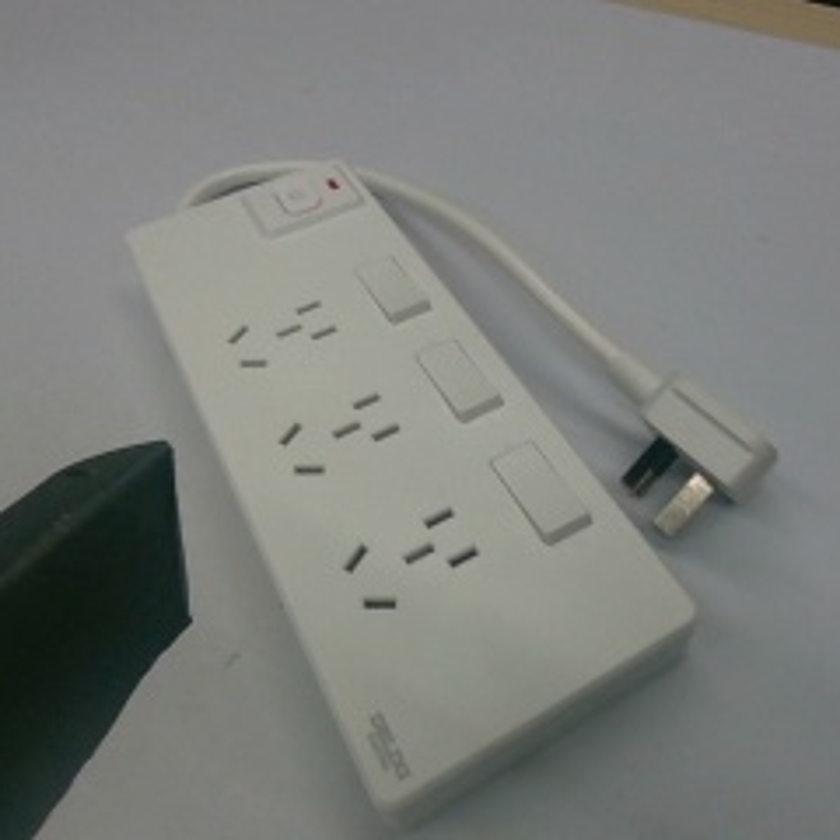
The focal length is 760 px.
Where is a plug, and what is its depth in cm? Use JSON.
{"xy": [705, 435], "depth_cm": 20.3}
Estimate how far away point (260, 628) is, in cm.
20.3
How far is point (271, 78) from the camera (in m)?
0.374
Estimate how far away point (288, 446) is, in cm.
20.9
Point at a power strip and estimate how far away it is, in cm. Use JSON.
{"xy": [488, 603], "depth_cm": 17.9}
